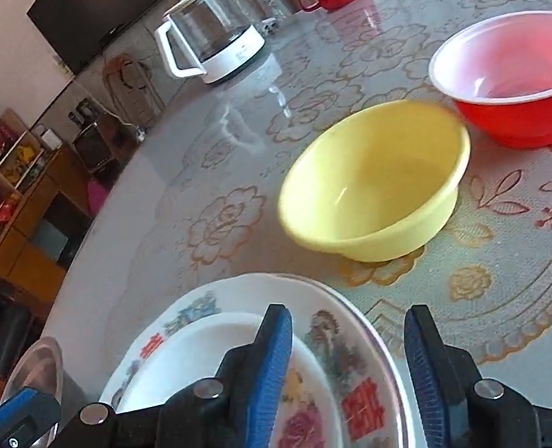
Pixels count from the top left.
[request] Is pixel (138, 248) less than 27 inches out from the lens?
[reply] Yes
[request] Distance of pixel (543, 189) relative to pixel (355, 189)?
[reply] 4.7 inches
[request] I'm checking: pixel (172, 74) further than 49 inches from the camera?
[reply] No
